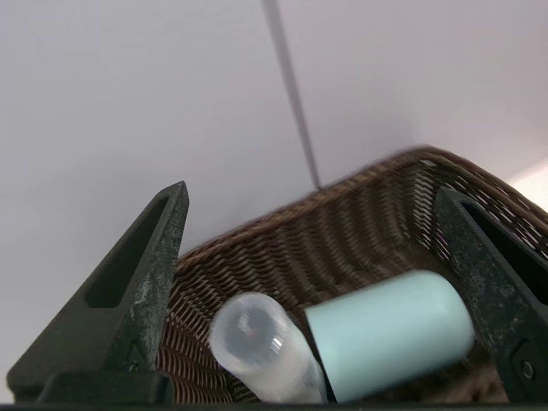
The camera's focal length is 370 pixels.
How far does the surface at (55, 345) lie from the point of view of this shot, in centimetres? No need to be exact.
7 cm

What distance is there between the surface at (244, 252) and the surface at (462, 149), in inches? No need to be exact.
10 in

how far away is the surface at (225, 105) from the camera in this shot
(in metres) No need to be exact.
0.26 m

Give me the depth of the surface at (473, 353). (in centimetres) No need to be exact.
27 cm

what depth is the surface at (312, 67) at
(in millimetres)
265 mm

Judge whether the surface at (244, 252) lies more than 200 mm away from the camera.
Yes

